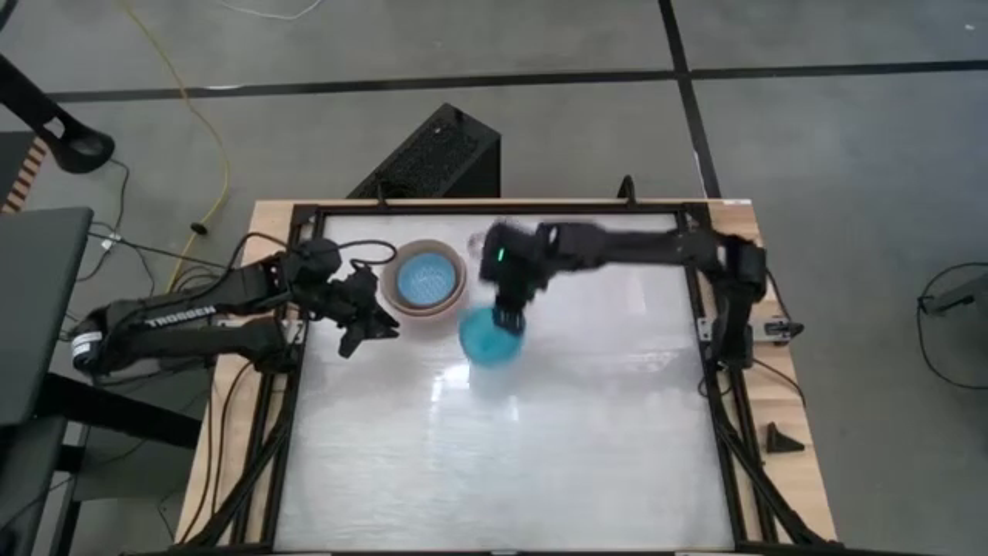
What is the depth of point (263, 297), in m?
0.75
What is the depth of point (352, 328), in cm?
78.6
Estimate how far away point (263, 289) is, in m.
0.75
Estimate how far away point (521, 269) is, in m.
0.82
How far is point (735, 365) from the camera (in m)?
0.92
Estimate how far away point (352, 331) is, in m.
0.78
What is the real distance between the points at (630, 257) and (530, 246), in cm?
15.3
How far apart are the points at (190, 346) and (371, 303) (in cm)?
30.3
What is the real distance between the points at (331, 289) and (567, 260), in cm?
39.7
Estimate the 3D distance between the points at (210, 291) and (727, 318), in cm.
82.6
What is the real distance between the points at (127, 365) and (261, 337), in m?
0.20
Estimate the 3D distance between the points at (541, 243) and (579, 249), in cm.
6.6
